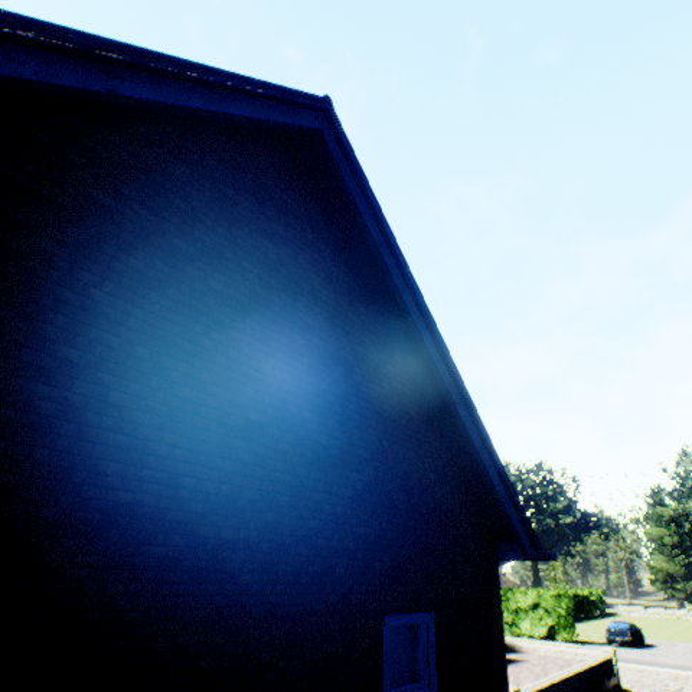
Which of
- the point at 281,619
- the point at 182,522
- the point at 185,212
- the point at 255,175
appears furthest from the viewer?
the point at 255,175

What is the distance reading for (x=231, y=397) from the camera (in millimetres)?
3940

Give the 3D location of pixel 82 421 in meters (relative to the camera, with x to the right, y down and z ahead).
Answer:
(-1.69, 0.49, 2.98)

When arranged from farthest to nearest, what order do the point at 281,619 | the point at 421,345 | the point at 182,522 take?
1. the point at 421,345
2. the point at 281,619
3. the point at 182,522

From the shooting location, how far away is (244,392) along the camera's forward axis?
406 centimetres

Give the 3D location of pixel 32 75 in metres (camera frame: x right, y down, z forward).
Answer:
(-1.83, -1.57, 2.81)

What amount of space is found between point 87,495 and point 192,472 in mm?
750

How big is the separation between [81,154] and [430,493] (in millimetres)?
5205

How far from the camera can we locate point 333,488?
4.62 m

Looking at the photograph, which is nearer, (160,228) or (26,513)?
(26,513)

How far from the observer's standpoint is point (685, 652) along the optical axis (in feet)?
101

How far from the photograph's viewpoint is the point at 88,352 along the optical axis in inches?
123

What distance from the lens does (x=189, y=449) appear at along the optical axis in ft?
11.5

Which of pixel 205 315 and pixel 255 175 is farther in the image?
pixel 255 175

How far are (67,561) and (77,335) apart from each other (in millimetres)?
1409

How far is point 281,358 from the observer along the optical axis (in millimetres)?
4536

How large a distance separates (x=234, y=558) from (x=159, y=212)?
2851mm

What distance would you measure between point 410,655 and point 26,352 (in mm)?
7239

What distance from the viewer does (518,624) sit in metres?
35.5

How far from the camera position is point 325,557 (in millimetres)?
4276

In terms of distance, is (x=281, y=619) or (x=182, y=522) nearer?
(x=182, y=522)

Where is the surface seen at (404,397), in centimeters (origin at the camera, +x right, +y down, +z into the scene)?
(79, 69, 614)

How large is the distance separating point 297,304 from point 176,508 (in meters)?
2.40
